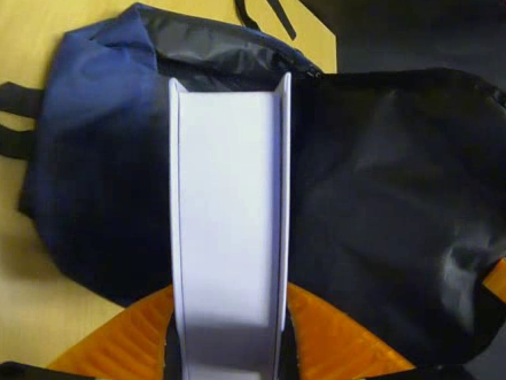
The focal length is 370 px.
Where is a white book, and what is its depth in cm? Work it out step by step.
Pixel: (227, 124)
Edges: (173, 260), (286, 260)
Apparent span = 286 - 173 = 113 px
Actual span ≈ 3.6 cm
Distance from the camera = focal length × actual span / apparent span = 370 × 3.6 / 113 = 11.8 cm
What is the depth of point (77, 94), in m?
0.264
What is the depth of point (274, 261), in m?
0.110
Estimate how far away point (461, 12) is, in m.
0.448
